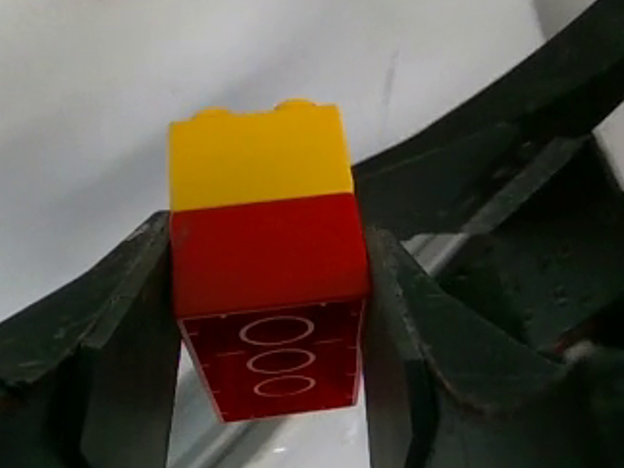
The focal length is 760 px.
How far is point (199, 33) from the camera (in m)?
0.42
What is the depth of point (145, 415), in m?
0.10
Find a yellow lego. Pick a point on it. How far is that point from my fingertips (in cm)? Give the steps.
Where the fingertips would meet: pixel (273, 240), depth: about 14.9 cm
Yellow lego: pixel (230, 158), depth: about 13.4 cm
Ahead = object depth - fingertip depth = 13.4 - 14.9 = -1.5 cm
Right of the fingertips: about -0.7 cm
Down from the fingertips: about -1.6 cm
Straight-line distance = sqrt(ahead^2 + right^2 + down^2) = sqrt((-1.5)^2 + (-0.7)^2 + (-1.6)^2) = 2.3 cm
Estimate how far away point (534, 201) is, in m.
0.22
